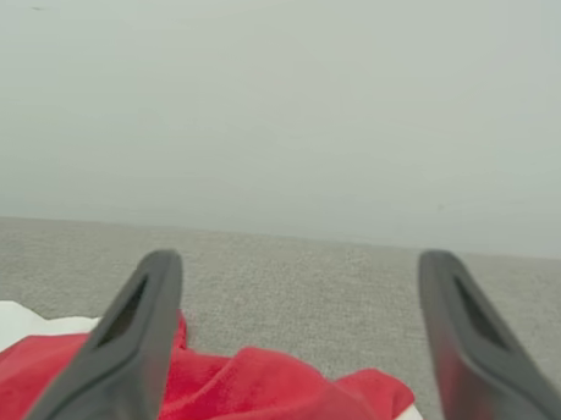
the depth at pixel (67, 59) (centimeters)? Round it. 63 centimeters
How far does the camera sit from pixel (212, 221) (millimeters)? 667 millimeters
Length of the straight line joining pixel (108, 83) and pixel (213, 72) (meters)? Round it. 0.12 meters
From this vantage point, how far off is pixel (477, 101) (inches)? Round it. 22 inches
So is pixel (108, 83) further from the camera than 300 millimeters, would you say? yes
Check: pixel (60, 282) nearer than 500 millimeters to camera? yes
